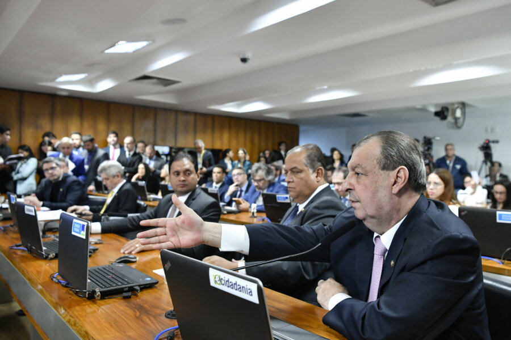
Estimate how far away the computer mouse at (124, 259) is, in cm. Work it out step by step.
Endpoints: (115, 259), (137, 259)
Physical size ~ 11.4 cm
Size in pixels = 137 - 115 = 22 px
Focal length ~ 380 px
Depth = focal length * physical size / size in pixels = 380 * 11.4 / 22 = 196.9 cm
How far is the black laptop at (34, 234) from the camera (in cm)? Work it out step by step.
Endpoints: (16, 202), (54, 258)
Physical size ~ 38.6 cm
Size in pixels = sqrt((54 - 16)**2 + (258 - 202)**2) = 68 px
Depth = focal length * physical size / size in pixels = 380 * 38.6 / 68 = 215.7 cm
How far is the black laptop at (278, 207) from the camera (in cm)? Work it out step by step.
Endpoints: (263, 205), (291, 205)
Physical size ~ 27.8 cm
Size in pixels = 291 - 263 = 28 px
Depth = focal length * physical size / size in pixels = 380 * 27.8 / 28 = 377.3 cm
